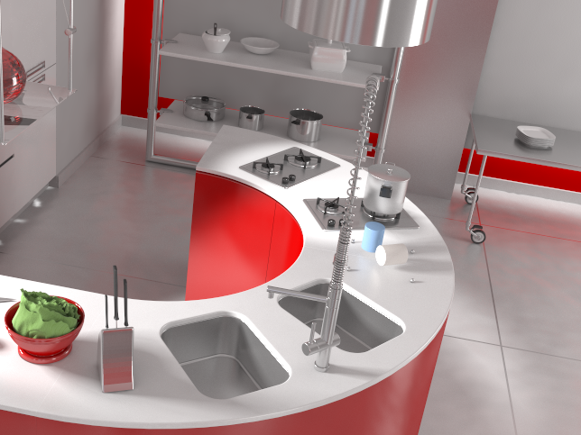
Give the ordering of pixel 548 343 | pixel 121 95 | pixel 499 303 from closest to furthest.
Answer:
pixel 548 343 < pixel 499 303 < pixel 121 95

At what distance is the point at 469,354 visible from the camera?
4235mm

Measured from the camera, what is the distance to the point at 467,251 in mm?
5282

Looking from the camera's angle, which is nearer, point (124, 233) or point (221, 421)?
point (221, 421)

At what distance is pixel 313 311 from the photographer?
121 inches

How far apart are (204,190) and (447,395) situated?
154cm

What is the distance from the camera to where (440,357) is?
164 inches

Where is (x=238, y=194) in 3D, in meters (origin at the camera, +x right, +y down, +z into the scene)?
(-0.24, -0.11, 3.77)

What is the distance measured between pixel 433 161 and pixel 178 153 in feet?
6.33

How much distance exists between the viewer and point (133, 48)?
6208mm

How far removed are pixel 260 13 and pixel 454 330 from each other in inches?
105

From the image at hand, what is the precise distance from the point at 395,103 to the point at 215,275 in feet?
7.67

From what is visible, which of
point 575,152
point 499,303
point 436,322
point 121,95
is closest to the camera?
point 436,322

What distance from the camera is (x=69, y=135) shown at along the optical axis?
17.7 feet

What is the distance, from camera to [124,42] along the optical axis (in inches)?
244

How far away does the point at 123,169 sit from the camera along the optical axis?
5.74 m

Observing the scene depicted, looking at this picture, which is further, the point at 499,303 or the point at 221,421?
the point at 499,303

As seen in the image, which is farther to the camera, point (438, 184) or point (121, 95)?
point (121, 95)

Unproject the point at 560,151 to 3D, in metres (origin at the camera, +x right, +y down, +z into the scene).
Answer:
(1.76, -0.43, 5.22)

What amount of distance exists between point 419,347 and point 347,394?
14.8 inches

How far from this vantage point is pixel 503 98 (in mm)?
5679

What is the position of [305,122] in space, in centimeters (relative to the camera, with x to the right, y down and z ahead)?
(10, -66, 547)

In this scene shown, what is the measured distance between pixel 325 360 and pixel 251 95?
3.72 m
